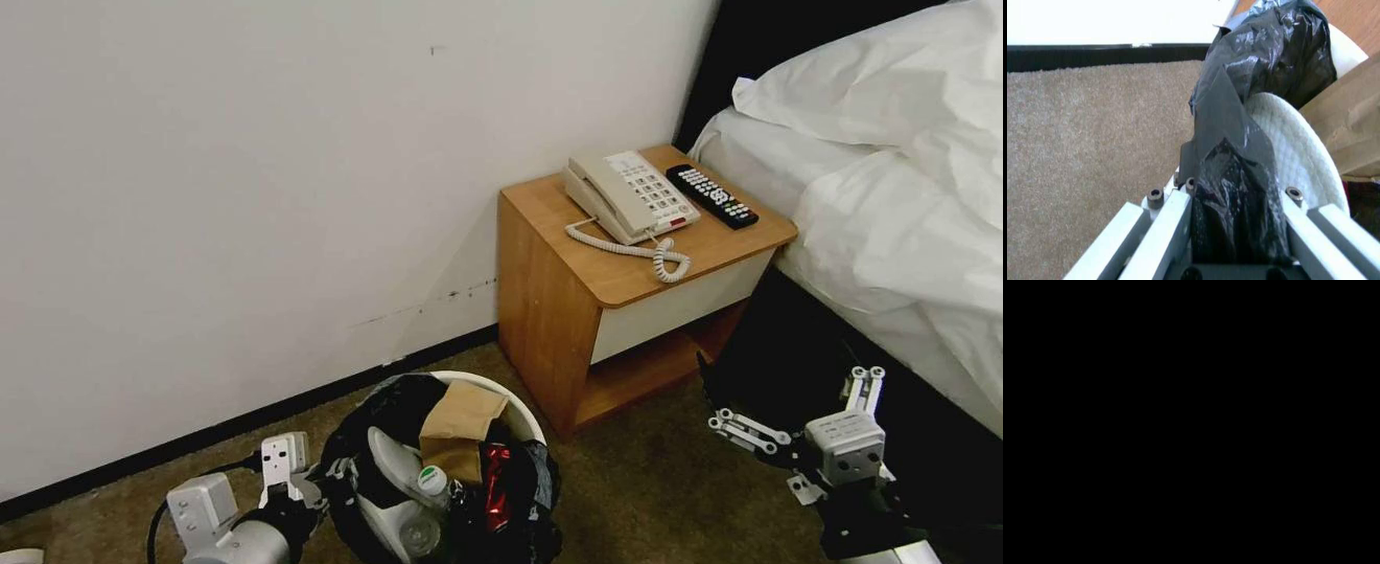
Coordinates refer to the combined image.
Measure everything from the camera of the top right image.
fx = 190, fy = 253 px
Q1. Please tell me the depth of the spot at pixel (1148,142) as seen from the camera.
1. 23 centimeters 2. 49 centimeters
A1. 2

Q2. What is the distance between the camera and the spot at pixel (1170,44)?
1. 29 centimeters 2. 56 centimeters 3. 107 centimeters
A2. 2

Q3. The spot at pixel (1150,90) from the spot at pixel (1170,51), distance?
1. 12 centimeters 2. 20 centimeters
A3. 1

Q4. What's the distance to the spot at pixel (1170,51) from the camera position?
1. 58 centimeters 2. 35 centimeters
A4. 1

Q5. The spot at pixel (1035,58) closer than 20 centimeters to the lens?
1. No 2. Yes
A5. 1

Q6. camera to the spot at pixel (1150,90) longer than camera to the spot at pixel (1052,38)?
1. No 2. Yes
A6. 2

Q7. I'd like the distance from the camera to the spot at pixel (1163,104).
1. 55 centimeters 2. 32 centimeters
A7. 1

